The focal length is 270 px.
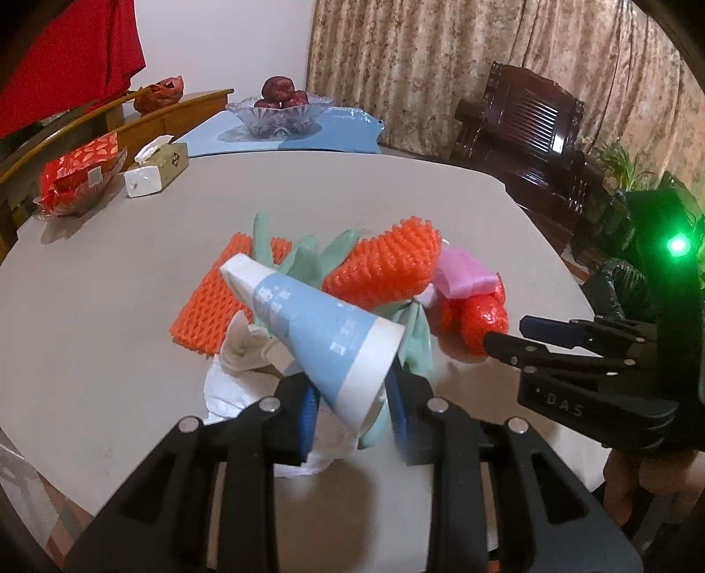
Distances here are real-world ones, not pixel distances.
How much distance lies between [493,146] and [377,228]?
1703 mm

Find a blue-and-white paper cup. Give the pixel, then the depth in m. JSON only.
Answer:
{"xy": [317, 322], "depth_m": 0.093}

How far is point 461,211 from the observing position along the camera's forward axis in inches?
15.12

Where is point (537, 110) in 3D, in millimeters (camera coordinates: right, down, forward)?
(1238, -1203, 1203)

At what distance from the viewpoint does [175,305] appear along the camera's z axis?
8.60 inches

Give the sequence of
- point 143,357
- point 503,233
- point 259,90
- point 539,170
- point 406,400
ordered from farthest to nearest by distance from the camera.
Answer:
1. point 259,90
2. point 539,170
3. point 503,233
4. point 143,357
5. point 406,400

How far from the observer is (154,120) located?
760 mm

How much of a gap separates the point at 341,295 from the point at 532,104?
6.594 ft

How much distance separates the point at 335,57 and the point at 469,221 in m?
2.37

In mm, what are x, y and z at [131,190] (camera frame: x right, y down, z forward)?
(-402, -180, 342)

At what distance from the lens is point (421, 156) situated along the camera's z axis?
2.02 metres

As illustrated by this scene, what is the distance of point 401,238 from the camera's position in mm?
191

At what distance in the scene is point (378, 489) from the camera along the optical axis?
14.0 cm

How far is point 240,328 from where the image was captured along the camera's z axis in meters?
0.16

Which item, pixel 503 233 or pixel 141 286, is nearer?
pixel 141 286

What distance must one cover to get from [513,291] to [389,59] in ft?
7.45

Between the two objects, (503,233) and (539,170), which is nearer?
(503,233)

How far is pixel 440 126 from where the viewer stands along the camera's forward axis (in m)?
1.83
